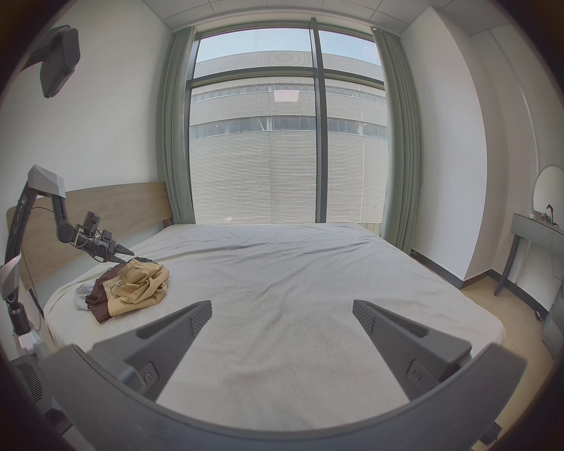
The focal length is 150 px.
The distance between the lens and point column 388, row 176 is 132cm.
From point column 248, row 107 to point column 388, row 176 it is 161cm.
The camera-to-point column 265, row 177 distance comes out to 152cm.
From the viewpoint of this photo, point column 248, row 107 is 132cm away.
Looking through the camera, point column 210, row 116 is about 133cm away.
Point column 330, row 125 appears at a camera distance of 130cm.
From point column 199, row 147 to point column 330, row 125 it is 138cm.
